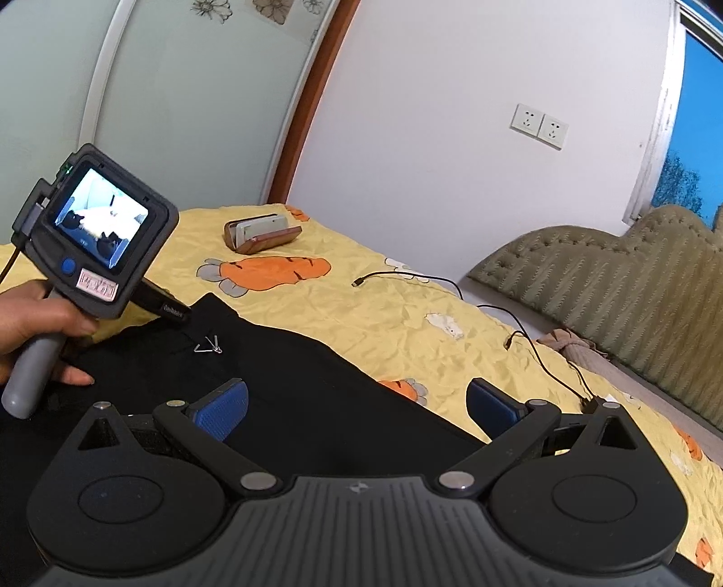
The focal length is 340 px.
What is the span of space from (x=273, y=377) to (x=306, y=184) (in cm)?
103.7

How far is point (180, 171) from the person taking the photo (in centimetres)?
79.7

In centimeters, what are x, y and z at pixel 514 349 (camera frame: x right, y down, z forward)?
(27.8, 8.6, 55.6)

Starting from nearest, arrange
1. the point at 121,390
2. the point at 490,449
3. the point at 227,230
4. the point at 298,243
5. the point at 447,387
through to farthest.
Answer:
the point at 490,449, the point at 121,390, the point at 447,387, the point at 227,230, the point at 298,243

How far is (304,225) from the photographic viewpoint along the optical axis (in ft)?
2.386

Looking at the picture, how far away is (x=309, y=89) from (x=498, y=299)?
3.210 ft

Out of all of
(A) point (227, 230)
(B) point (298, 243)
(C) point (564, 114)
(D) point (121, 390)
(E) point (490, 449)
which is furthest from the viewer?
(C) point (564, 114)

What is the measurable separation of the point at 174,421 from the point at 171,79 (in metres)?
0.883

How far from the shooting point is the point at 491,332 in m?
0.587

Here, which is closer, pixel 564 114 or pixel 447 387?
pixel 447 387

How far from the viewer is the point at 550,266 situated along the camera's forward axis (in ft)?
2.881

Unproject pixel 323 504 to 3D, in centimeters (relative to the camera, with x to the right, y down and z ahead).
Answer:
(-0.6, 3.4, 4.9)

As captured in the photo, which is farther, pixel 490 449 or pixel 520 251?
pixel 520 251

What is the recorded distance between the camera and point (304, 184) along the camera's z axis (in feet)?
3.923

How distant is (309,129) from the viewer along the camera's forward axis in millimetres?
1122

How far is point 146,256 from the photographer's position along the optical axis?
154mm

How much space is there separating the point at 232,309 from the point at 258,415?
145 mm

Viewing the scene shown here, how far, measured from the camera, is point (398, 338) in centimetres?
45.1

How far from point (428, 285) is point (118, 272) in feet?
1.956

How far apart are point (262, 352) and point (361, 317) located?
18.3cm

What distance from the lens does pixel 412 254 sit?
1.098 m

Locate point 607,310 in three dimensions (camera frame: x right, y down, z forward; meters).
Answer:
(0.756, 0.028, 0.823)

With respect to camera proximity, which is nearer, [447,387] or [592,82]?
[447,387]
